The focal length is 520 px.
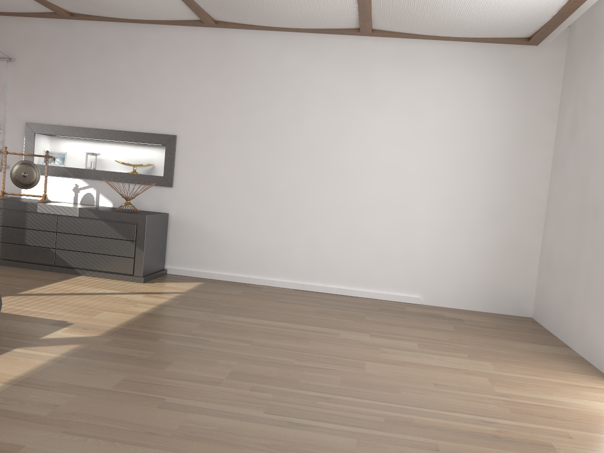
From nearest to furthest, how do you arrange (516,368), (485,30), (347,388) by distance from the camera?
(347,388) < (516,368) < (485,30)

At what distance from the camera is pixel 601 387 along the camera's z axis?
118 inches

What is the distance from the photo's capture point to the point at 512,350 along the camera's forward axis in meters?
3.61

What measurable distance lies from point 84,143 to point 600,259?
488 centimetres

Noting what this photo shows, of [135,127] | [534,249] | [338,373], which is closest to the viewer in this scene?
[338,373]

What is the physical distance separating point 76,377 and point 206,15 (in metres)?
3.24

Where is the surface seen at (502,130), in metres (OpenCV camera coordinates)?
(1.80, -0.86, 4.71)

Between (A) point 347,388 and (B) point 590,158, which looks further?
(B) point 590,158

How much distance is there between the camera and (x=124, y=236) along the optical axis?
4663 millimetres

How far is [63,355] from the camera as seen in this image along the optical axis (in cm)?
269

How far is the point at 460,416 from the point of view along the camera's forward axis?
2.40m

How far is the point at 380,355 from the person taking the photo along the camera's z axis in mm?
3207

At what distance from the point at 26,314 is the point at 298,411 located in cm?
206

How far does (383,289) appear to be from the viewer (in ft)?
16.2

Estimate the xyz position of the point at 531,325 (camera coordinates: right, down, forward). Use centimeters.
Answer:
(195, 84, 445)

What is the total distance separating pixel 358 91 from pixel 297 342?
2.58 meters

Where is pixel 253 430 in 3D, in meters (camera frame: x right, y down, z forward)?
(-0.19, 0.81, 2.07)

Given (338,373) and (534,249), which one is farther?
(534,249)

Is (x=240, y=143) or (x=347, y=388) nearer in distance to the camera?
(x=347, y=388)

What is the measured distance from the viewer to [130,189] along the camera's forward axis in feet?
17.1

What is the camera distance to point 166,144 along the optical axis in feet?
16.8

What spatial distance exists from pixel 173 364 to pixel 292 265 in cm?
243

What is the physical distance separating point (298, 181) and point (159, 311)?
6.24ft
